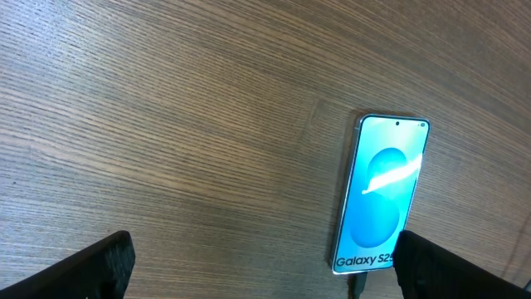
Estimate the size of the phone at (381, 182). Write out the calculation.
True size ~ 14.5 cm
Opposite edges: (365, 271), (394, 116)
Apparent size = sqrt((394 - 365)**2 + (271 - 116)**2) = 158 px
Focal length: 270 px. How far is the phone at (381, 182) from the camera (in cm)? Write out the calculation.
Distance from the camera = focal length * true size / apparent size = 270 * 14.5 / 158 = 24.8 cm
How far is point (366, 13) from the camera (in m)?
0.198
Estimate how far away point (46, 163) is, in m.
0.164
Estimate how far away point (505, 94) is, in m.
0.257
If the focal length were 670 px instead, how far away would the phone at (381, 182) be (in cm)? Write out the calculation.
Distance from the camera = focal length * true size / apparent size = 670 * 14.5 / 158 = 61.5 cm
